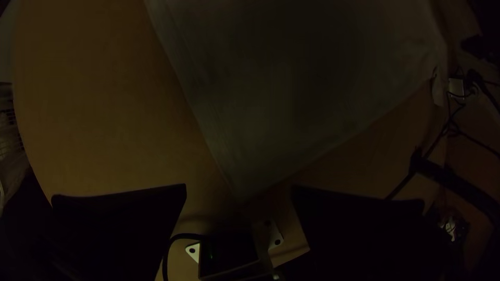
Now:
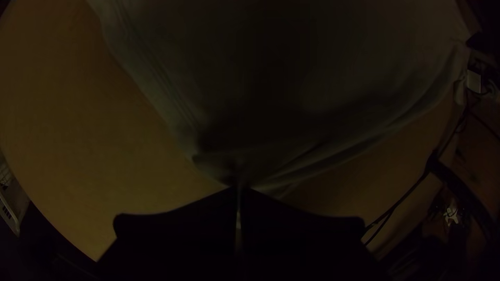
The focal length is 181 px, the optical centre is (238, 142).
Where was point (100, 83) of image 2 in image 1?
[136, 47]
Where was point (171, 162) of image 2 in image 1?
[175, 110]
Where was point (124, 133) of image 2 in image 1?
[145, 84]
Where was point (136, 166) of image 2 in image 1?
[145, 113]
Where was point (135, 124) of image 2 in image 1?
[155, 77]
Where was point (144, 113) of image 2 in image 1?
[164, 70]
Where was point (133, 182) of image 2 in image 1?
[138, 129]
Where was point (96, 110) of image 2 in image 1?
[127, 65]
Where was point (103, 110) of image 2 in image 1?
[133, 66]
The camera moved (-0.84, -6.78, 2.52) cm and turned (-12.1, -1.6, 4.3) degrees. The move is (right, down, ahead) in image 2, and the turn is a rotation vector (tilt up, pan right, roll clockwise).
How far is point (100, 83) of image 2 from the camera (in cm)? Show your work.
Match in image 1: (136, 47)
Lens distortion: too large to triangulate
Estimated depth ≈ 8.6 cm
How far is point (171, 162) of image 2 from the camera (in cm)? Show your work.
Match in image 1: (175, 110)
Lens distortion: small
Without the rotation = (175, 110) rotated by (12.1, 1.6, -4.3) degrees = (173, 74)
Parallax in y = 74 − 162 = -88 px
Pixels from centre = 74 − 142 = -68 px
Depth = (focal length × move down − pixels from centre × move ahead) ÷ parallax = (181 × (-6.78) − (-68) × 2.52) ÷ (-88) = (-1227.18 − (-171.36)) ÷ (-88) = -1055.82 ÷ (-88) = 12.0 cm
